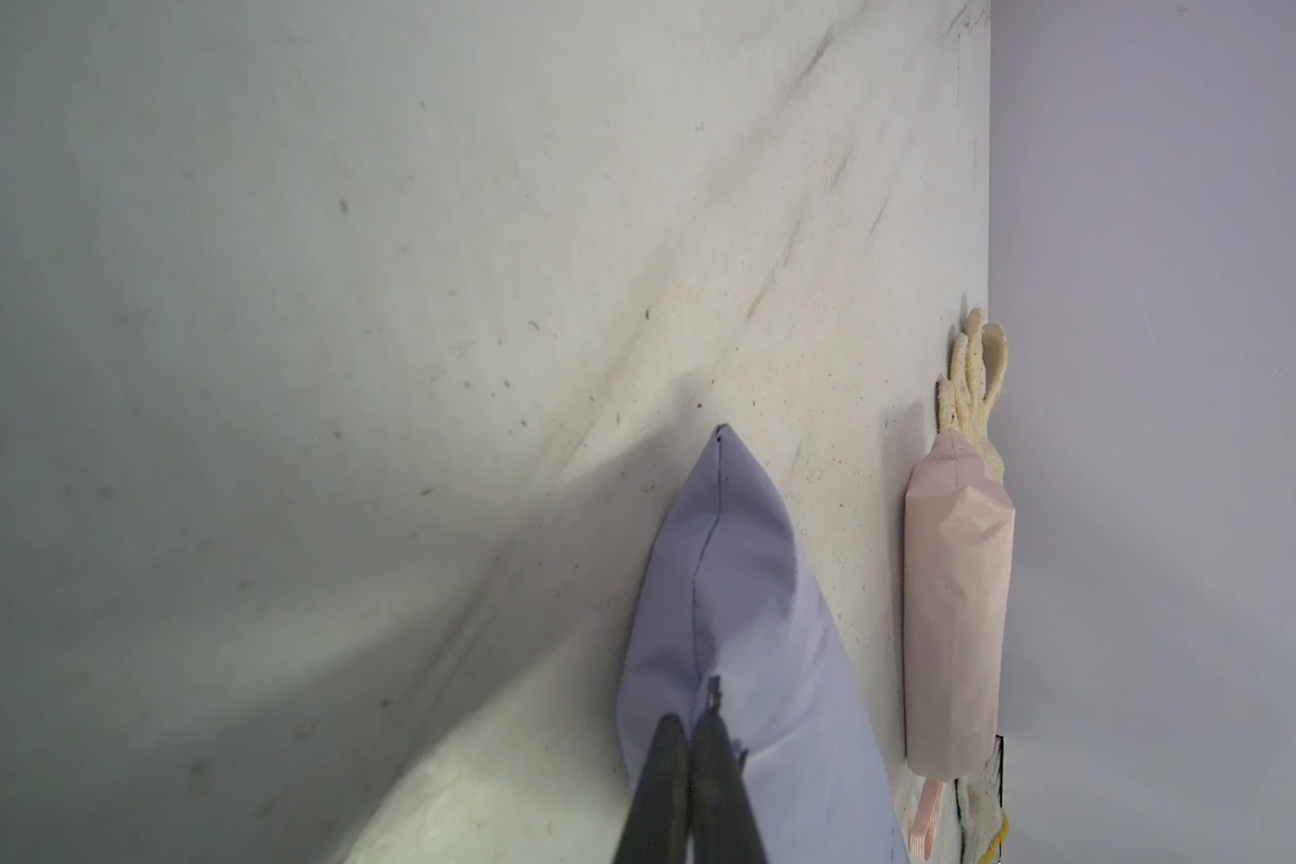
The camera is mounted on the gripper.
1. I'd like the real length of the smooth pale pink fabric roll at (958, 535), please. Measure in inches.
7.1 in
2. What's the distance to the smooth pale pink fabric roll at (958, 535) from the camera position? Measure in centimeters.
25.1 cm
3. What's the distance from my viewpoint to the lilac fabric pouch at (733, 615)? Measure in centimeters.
11.0 cm
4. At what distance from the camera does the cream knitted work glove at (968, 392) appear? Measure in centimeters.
36.5 cm
